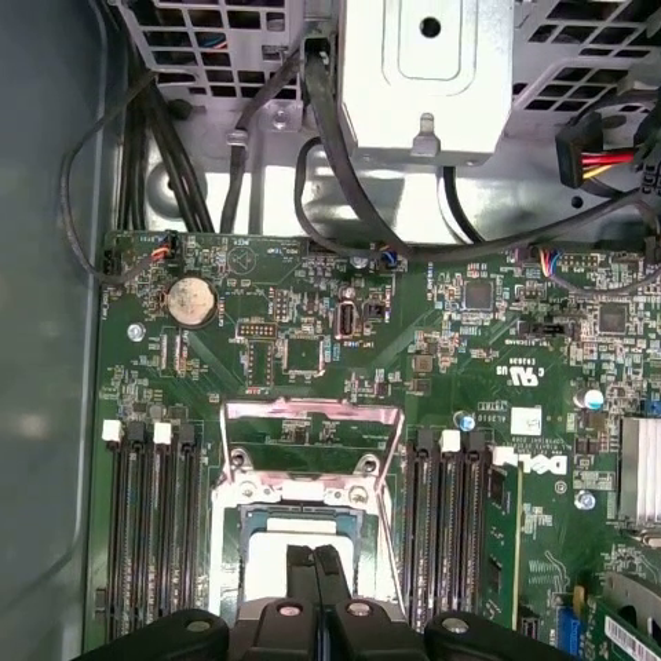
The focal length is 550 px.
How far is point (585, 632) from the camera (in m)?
0.214
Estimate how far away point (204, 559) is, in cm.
23.0
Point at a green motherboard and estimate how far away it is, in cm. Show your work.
Location: (401, 413)
Edges: (95, 440), (620, 451)
Apparent size = sqrt((620 - 95)^2 + (451 - 440)^2) = 525 px
True size ≈ 22.5 cm
Depth = focal length * true size / apparent size = 550 * 22.5 / 525 = 23.6 cm
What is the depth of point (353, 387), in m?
0.233
